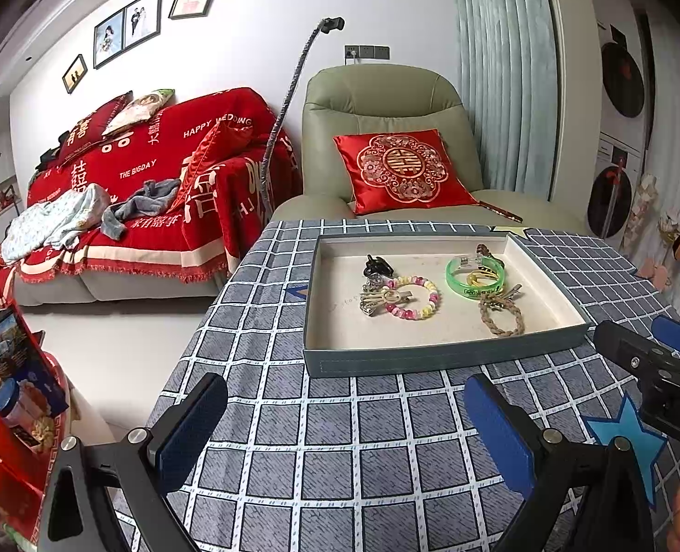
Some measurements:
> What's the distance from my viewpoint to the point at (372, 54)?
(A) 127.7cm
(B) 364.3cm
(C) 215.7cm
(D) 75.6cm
A
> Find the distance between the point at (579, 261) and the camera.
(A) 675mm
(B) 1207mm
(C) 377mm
C
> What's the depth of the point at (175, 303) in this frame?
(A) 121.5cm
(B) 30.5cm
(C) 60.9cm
A
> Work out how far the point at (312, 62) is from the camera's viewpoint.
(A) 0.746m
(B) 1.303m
B
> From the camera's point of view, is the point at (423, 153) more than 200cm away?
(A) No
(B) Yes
A
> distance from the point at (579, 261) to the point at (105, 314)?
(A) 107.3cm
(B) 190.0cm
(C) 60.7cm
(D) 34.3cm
B
